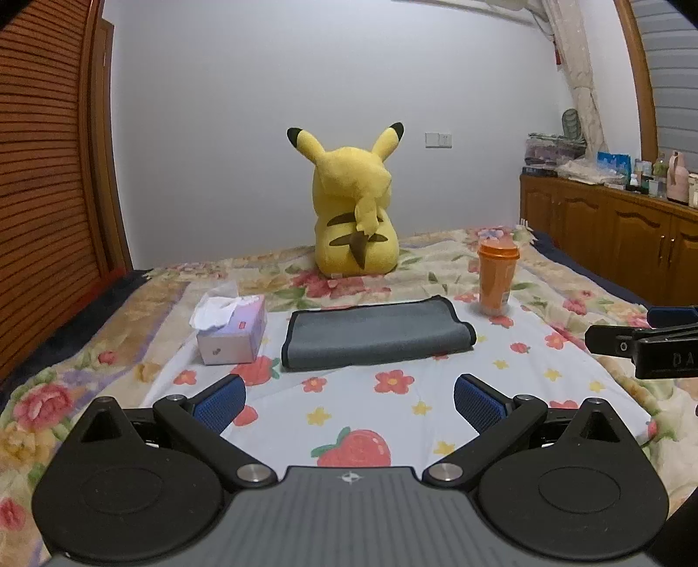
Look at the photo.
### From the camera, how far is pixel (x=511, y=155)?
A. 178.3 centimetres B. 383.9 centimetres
A

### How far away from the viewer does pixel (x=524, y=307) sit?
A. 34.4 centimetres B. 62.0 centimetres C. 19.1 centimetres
B

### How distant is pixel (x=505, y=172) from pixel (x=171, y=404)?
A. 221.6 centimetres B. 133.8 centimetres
A

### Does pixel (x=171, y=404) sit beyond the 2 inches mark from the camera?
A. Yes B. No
A

